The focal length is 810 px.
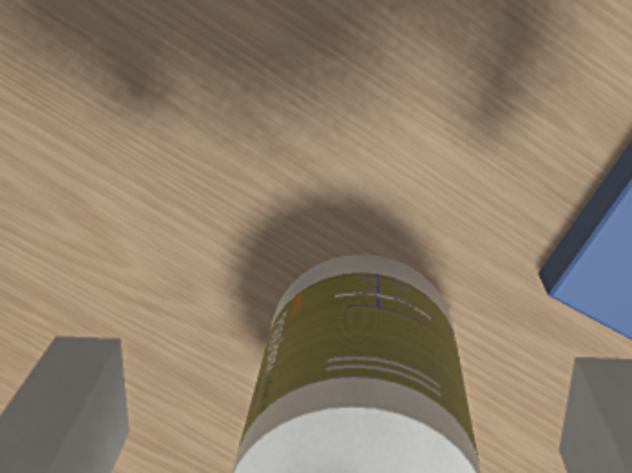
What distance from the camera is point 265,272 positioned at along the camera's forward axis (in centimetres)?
26.4

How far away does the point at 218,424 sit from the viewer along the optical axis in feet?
0.94

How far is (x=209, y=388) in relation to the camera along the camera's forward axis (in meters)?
0.28

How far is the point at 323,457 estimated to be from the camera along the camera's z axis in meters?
0.17
